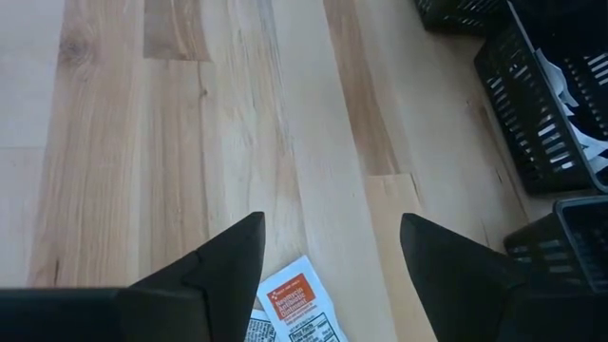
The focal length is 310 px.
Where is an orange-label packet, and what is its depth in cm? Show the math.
Pixel: (292, 294)
Edges: (273, 324), (328, 297)
Size in the image = √((328 − 273)² + (324 − 297)²) = 61 px
True size ≈ 3.2 cm
Depth = focal length × true size / size in the image = 310 × 3.2 / 61 = 16.3 cm
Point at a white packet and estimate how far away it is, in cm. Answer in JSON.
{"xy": [262, 324], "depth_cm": 15.2}
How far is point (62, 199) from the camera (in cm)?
14.9
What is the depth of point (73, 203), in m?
0.150
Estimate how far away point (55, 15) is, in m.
0.182
